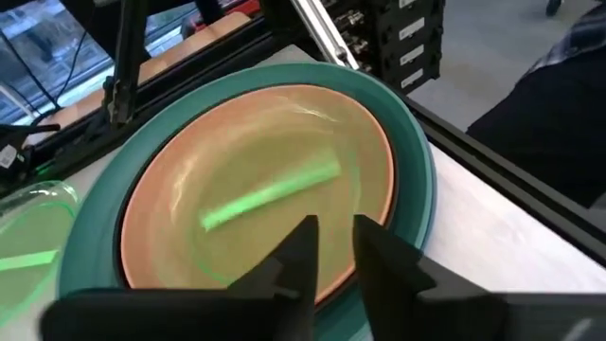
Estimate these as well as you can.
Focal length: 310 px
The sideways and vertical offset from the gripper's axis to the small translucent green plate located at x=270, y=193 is 1.4 in to the left and 1.4 in down.
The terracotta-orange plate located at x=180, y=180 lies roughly 6.8 in from the fingertips.
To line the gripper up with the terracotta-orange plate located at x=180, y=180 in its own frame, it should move 4.3 in to the left and 1.3 in down.
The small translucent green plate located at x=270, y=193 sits 4.8 in from the gripper's fingertips.
